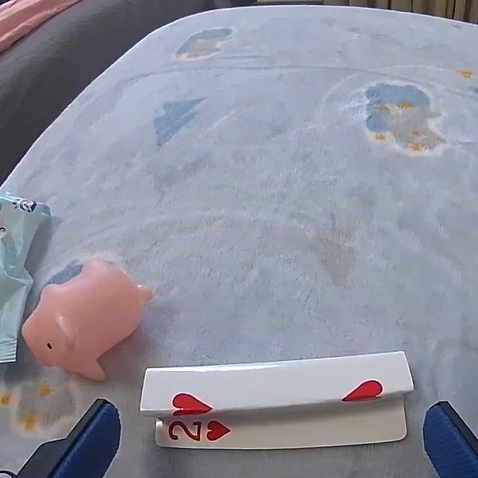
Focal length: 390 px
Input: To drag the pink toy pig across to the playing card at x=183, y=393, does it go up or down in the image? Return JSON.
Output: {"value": "down"}
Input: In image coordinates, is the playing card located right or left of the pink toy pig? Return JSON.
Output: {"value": "right"}
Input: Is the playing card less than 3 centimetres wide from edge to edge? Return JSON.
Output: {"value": true}
